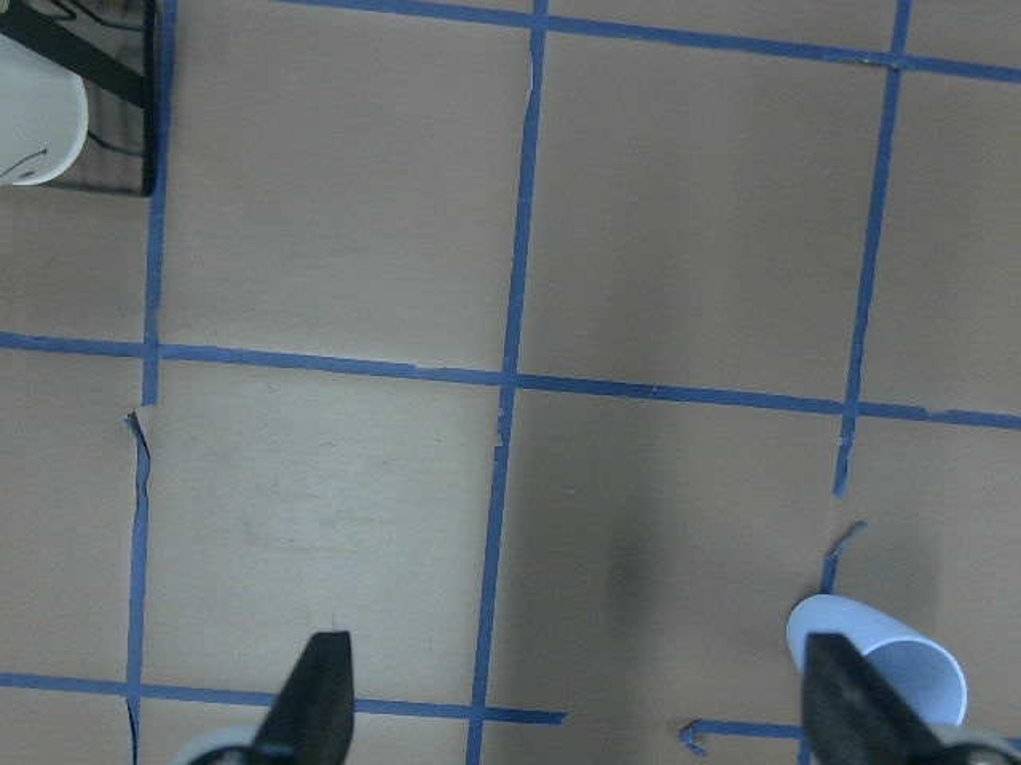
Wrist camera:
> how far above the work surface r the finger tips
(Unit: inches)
I'd estimate 13.8 in.
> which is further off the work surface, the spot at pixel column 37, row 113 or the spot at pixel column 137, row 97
The spot at pixel column 37, row 113 is higher.
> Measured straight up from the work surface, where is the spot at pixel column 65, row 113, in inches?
Its height is 2.9 in.
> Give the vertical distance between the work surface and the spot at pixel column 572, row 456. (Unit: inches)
It's 0.0 in up.
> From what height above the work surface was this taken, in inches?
It's 19.9 in up.
